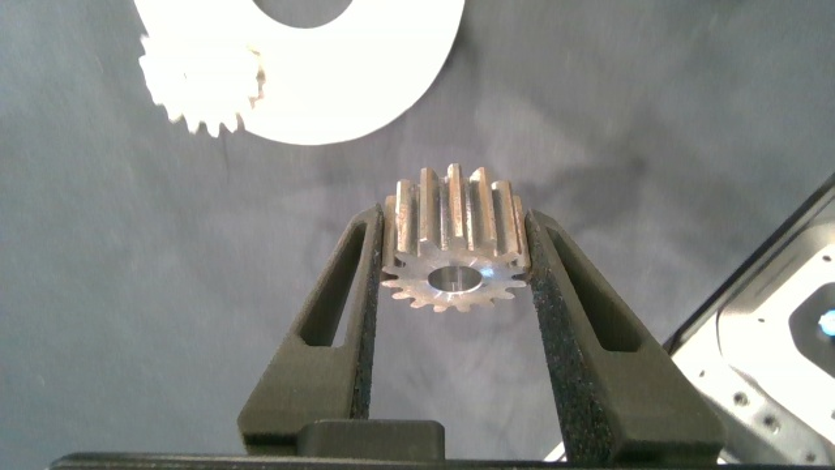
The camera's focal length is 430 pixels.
A vertical line starts at the photo's centre and slides sideways. To reach a side edge without ever crossing the smaller gear at (201,76), which way should it slide, left or right?
=> Right.
Were the smaller gear at (201,76) and the larger gear at (457,260) swapped, would the camera then see the larger gear at (457,260) to the left or right of the smaller gear at (201,76)?
=> Left.
